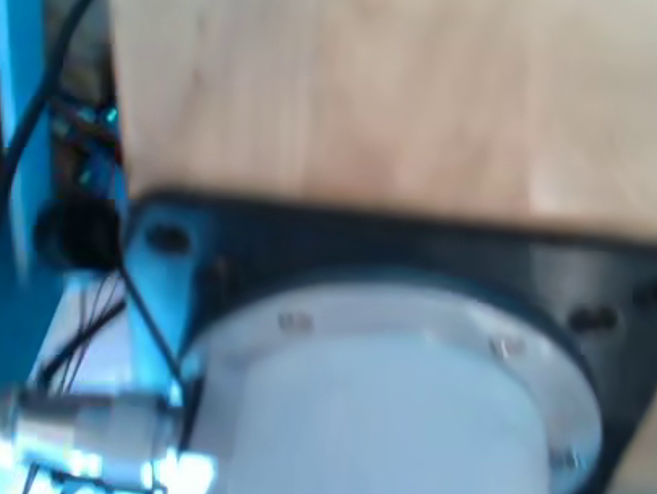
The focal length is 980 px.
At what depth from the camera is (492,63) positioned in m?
0.21

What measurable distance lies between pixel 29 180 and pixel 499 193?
1.20 meters

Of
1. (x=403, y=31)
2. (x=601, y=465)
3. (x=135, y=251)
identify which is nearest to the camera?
(x=403, y=31)

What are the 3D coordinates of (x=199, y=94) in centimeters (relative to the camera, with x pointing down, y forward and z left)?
(-3.5, 22.6, 2.9)

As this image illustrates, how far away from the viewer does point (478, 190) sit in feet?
0.78

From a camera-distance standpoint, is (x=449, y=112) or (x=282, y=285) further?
(x=282, y=285)

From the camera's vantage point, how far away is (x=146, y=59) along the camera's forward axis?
0.724 feet

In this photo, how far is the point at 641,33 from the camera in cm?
20.6

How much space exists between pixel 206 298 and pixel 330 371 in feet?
0.15

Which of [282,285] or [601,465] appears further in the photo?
[601,465]

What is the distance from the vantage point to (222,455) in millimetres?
241

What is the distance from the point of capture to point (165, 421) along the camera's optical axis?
9.87 inches

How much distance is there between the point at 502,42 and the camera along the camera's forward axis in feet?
0.69

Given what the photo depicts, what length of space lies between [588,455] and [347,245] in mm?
95

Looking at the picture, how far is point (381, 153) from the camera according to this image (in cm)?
23.4

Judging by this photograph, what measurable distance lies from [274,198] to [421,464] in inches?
2.94

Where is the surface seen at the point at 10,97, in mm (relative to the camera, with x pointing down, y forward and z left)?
(-188, 1260, 403)

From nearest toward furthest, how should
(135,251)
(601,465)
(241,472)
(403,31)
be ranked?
1. (403,31)
2. (241,472)
3. (135,251)
4. (601,465)

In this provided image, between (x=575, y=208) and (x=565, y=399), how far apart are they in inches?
2.10

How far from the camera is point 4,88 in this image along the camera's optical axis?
125.4 centimetres

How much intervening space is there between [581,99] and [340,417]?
90 millimetres

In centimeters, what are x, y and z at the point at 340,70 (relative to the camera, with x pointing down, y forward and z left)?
(-3.9, 21.8, -0.3)

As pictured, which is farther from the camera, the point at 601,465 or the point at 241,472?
the point at 601,465
